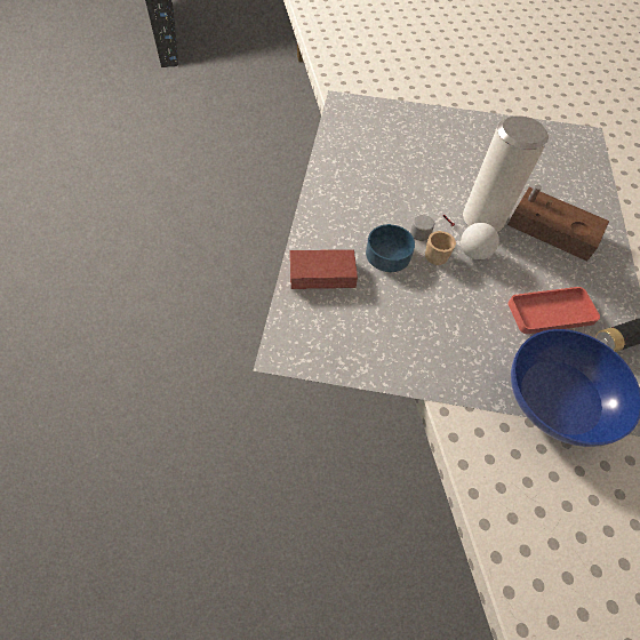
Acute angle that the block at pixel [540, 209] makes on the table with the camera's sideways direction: 33°
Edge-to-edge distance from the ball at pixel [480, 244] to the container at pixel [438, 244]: 1 cm
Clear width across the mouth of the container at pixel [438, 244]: 3 cm
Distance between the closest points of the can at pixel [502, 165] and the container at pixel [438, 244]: 5 cm
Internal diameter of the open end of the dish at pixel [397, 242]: 5 cm
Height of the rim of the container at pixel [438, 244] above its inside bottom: 2 cm
